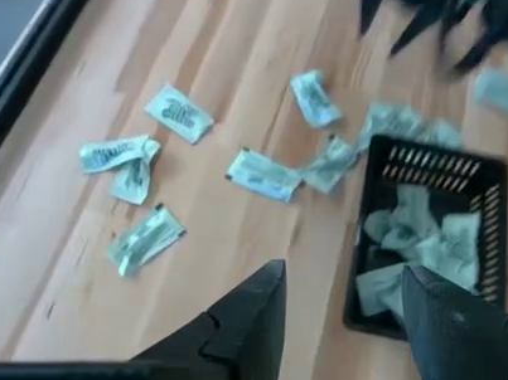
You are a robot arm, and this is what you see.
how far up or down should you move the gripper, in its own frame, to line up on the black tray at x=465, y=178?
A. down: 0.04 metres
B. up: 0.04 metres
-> A
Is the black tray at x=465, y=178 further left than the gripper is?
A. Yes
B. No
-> B
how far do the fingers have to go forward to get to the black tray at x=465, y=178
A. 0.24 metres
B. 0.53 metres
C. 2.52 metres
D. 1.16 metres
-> A
